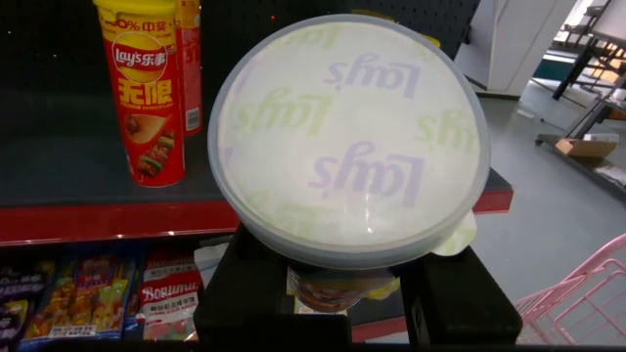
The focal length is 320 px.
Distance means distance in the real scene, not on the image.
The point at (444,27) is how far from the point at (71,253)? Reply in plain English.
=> About 97.1 cm.
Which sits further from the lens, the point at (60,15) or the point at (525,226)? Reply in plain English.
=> Looks like the point at (525,226).
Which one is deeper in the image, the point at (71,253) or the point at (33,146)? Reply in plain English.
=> The point at (71,253) is more distant.
